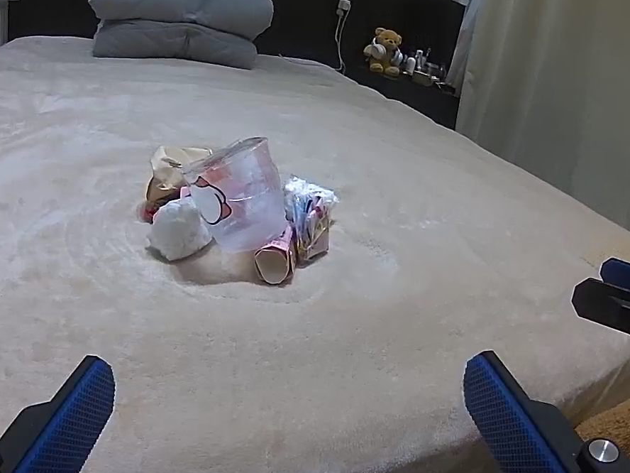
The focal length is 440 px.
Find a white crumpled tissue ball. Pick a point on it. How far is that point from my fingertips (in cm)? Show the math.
Where the fingertips would meet: at (290, 354), depth ≈ 13.1 cm
White crumpled tissue ball: at (180, 231), depth ≈ 34.0 cm
Ahead = object depth - fingertip depth = 34.0 - 13.1 = 20.9 cm
Right of the fingertips ≈ -8.8 cm
Down from the fingertips ≈ -4.1 cm
Straight-line distance = √(ahead² + right² + down²) = √(20.9² + (-8.8)² + (-4.1)²) = 23.0 cm
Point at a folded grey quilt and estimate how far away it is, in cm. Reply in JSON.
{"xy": [177, 13], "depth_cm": 139.7}
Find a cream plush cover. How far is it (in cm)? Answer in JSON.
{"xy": [6, 207], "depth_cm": 35.1}
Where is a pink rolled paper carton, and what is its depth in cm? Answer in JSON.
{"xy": [276, 263], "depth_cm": 33.9}
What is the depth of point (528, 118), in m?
1.677
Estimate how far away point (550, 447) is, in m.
0.072
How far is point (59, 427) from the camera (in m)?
0.082
